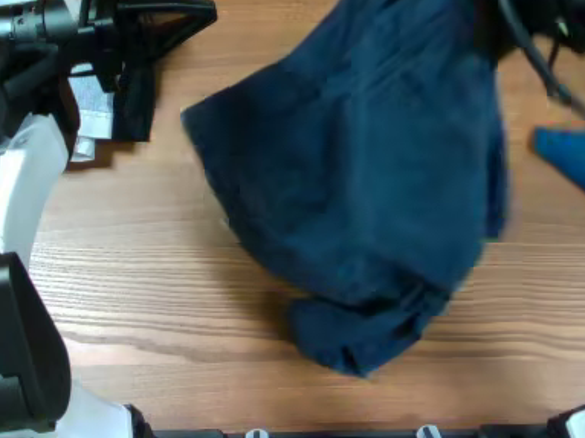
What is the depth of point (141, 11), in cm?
55.9
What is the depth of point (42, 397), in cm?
45.2
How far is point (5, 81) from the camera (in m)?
0.51
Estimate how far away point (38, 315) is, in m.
0.46
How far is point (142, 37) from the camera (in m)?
0.58
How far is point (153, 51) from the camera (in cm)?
59.1
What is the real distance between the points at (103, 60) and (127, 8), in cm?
4.7
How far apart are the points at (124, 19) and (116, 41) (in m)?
0.03
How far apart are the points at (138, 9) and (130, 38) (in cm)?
2.7
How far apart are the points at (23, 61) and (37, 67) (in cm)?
2.9
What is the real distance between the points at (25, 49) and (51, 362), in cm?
25.4
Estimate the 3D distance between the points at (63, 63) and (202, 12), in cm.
12.2
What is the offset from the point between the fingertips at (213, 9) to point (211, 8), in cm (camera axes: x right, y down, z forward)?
0.0, 0.0, -0.5
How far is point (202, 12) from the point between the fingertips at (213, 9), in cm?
1.0
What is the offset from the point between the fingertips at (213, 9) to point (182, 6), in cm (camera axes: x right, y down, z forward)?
-2.3, 0.2, -1.6
